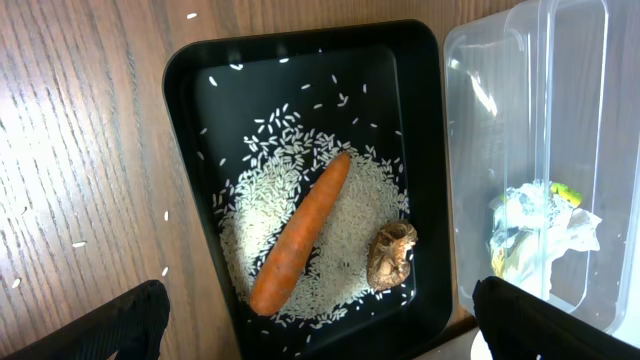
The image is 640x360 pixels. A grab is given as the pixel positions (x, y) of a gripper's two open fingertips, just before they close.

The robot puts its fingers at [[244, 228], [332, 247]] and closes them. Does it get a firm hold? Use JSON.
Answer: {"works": true}

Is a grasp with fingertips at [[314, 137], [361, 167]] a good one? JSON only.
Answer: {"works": false, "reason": "slips"}

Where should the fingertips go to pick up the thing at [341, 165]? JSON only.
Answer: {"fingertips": [[272, 214], [323, 238]]}

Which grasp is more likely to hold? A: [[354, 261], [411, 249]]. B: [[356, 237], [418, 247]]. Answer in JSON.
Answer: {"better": "A", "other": "blocked"}

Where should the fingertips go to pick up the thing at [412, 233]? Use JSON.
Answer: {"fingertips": [[358, 248], [411, 254]]}

